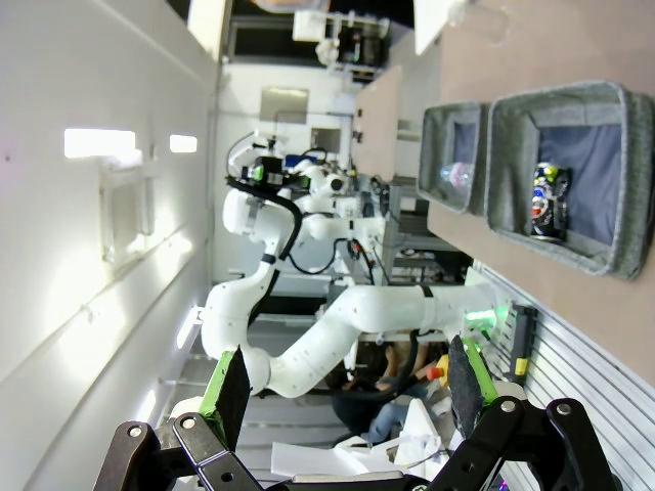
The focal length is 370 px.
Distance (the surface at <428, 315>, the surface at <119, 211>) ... 2.73 m
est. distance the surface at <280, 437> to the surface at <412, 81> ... 3.97 m
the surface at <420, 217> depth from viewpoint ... 2.59 m
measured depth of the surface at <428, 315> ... 0.89 m
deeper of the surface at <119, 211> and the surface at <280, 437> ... the surface at <280, 437>
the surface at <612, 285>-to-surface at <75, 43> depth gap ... 1.35 m
